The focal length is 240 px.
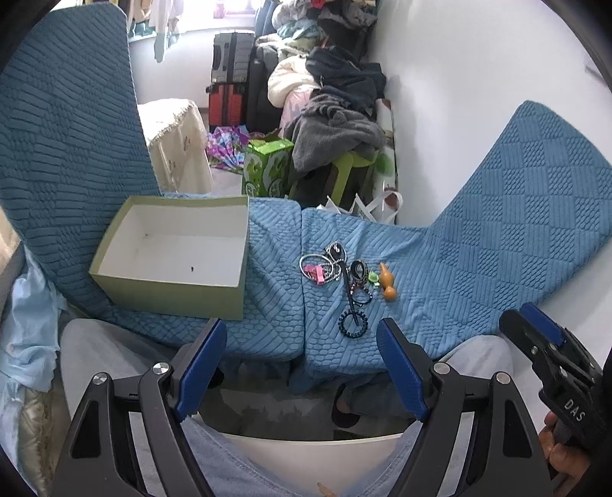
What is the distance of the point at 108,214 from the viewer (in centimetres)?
31.5

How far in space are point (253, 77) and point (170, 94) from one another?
1204 mm

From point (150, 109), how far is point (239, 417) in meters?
1.047

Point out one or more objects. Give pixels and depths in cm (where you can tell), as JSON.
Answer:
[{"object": "dark beaded bracelet", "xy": [353, 325]}, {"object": "green carton", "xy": [268, 168], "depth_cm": 90.1}, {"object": "blue textured cover", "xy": [478, 268], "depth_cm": 42.5}, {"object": "orange gourd charm", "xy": [388, 285], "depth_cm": 44.8}, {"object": "open pale green box", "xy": [172, 283], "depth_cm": 26.5}]

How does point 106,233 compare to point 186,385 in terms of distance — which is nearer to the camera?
point 186,385

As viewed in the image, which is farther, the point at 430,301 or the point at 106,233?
the point at 430,301

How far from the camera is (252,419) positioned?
600mm

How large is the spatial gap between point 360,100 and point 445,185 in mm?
485

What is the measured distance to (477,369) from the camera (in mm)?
268

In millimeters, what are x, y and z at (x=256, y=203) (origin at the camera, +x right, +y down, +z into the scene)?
(-108, -128, 545)

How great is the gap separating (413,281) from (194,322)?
455 mm

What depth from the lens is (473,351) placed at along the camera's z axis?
302 millimetres

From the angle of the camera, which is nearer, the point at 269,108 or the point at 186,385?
the point at 186,385

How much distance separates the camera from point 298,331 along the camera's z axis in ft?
1.209

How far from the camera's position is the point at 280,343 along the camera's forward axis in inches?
13.87

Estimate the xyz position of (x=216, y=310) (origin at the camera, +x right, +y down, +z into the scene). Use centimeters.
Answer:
(-12.6, 7.9, 32.7)

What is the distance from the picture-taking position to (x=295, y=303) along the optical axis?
1.310ft

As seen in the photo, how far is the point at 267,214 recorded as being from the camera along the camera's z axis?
1.725ft
